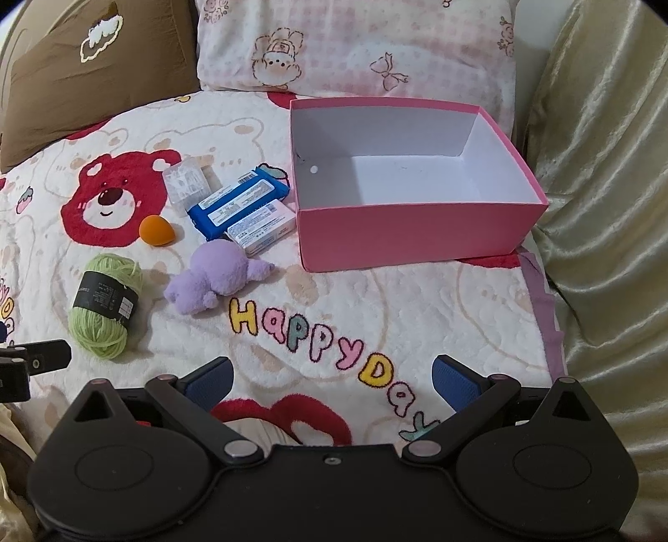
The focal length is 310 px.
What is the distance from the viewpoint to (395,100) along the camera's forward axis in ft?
1.173

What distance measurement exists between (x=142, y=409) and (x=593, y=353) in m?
0.768

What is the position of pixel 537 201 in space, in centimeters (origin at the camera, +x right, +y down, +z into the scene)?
(24.2, -10.3, 29.7)

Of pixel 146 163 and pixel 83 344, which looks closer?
pixel 83 344

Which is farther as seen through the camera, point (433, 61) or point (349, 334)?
point (433, 61)

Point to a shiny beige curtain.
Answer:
(606, 209)

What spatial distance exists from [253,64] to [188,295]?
0.462 meters

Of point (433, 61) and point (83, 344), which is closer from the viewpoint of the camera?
point (83, 344)

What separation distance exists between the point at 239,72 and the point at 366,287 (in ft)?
1.594

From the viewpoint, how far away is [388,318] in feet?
1.081

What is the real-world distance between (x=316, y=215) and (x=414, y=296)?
0.152m

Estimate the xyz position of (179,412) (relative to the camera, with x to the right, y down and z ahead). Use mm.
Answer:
(-38, 31, 67)

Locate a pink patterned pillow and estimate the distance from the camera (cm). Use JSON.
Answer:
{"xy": [355, 42], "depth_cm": 42.1}

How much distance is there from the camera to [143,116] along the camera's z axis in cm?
47.8

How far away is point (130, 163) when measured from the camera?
1.399 ft

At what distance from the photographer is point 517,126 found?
663mm

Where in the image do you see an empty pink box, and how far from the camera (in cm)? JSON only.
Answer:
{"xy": [411, 250], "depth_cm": 33.5}

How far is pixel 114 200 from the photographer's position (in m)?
0.391

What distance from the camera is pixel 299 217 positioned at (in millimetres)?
264

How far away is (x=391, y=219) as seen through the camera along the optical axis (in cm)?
28.1

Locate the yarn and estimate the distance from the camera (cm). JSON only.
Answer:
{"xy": [105, 311], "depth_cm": 25.4}
